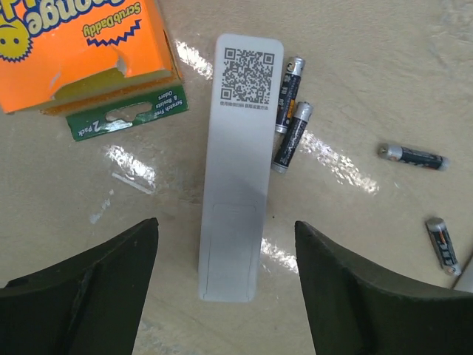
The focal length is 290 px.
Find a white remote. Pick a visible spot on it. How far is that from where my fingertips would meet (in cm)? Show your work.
Where the fingertips would meet: at (225, 227), depth: about 14.8 cm
White remote: at (248, 62), depth: about 14.5 cm
Ahead = object depth - fingertip depth = 14.5 - 14.8 = -0.3 cm
Right of the fingertips: about 1.2 cm
Down from the fingertips: about -8.4 cm
Distance = sqrt(ahead^2 + right^2 + down^2) = sqrt((-0.3)^2 + 1.2^2 + (-8.4)^2) = 8.5 cm
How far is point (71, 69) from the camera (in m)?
0.11
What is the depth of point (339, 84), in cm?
17.2
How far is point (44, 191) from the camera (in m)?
0.17
